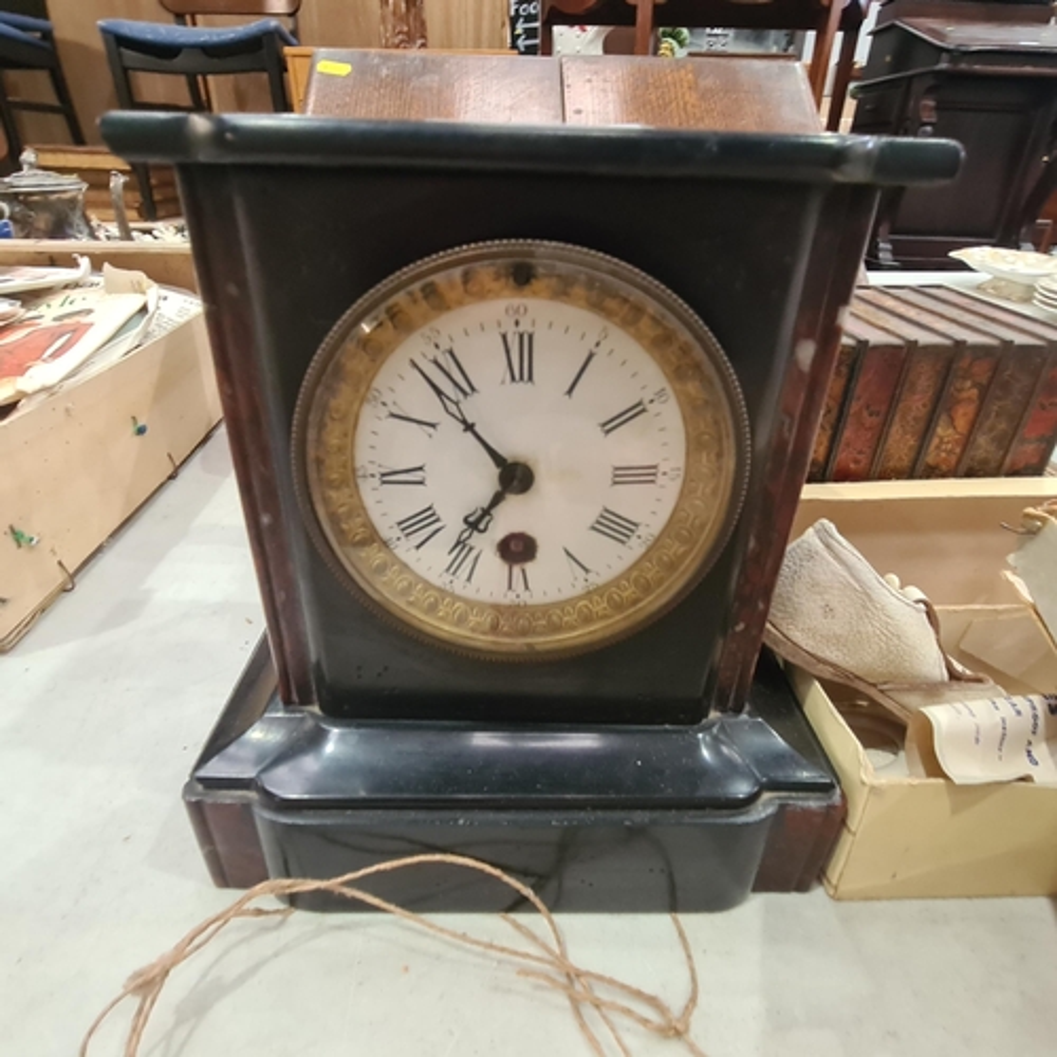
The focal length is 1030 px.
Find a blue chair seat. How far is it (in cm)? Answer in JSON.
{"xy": [193, 34], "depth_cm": 224.0}
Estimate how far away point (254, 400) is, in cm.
57.7
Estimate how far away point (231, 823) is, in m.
0.66
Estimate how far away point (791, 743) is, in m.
0.68
